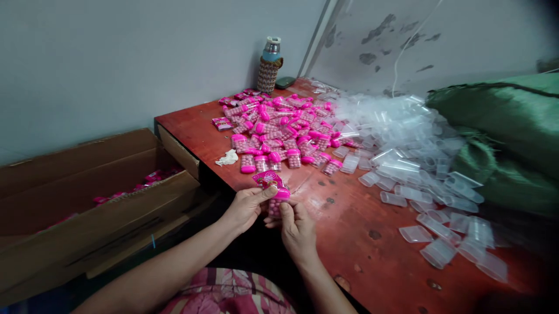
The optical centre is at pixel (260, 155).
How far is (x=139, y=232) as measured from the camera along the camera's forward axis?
0.466 meters

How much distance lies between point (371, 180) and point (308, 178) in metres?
0.184

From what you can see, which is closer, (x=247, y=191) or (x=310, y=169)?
(x=247, y=191)

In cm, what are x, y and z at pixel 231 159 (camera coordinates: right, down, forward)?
(-7.9, 1.4, 37.6)

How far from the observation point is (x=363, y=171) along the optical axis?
413 millimetres

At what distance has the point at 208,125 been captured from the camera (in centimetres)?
47.2

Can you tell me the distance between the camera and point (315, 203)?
33.4 centimetres

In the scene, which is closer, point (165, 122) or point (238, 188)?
point (238, 188)

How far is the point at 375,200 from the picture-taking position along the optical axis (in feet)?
1.186

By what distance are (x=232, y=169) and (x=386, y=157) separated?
1.597 feet

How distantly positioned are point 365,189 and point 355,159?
0.412 ft

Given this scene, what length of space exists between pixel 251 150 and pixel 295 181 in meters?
0.169

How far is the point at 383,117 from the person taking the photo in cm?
44.9

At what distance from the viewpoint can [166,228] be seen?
0.598 m

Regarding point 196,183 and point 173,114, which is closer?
point 196,183

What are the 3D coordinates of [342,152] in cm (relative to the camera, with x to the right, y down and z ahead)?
(27.5, -1.6, 45.2)

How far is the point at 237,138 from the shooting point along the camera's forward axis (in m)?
0.414

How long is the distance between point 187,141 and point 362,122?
61.3 centimetres

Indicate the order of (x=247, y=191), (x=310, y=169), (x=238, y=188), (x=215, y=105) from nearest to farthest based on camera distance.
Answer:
(x=247, y=191)
(x=238, y=188)
(x=310, y=169)
(x=215, y=105)

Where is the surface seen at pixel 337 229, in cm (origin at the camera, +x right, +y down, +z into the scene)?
(17.3, 21.7, 30.2)

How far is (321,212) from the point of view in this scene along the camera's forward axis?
1.055ft

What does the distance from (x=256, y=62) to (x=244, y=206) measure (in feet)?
2.321

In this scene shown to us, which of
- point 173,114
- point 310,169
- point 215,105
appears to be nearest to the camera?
point 310,169
